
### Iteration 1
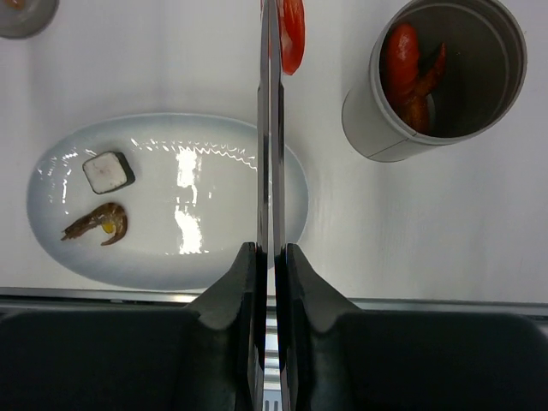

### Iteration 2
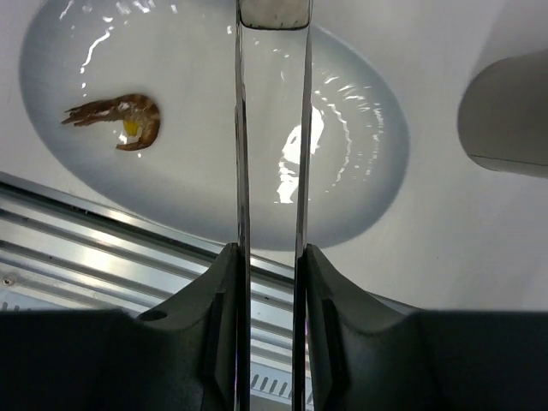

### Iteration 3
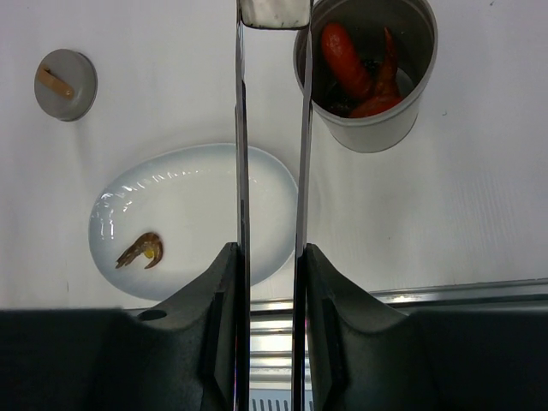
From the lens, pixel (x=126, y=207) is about 0.48 m away.
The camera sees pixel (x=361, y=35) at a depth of 0.32 m.
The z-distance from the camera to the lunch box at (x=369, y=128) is 0.27 m.
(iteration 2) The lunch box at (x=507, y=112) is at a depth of 0.26 m.
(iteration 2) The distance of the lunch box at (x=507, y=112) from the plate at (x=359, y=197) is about 0.13 m.
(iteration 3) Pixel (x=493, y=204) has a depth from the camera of 0.35 m.
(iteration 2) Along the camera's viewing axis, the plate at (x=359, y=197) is 0.31 m out.
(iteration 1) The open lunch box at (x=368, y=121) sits 0.29 m from the camera.
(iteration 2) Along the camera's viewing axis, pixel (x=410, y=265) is 0.35 m out.
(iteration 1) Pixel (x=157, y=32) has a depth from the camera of 0.39 m.
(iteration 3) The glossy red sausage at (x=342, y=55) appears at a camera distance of 0.29 m.
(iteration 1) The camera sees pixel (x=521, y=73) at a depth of 0.23 m.
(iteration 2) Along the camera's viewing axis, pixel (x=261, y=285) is 0.34 m out.
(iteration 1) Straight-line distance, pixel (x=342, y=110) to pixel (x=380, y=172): 0.08 m.
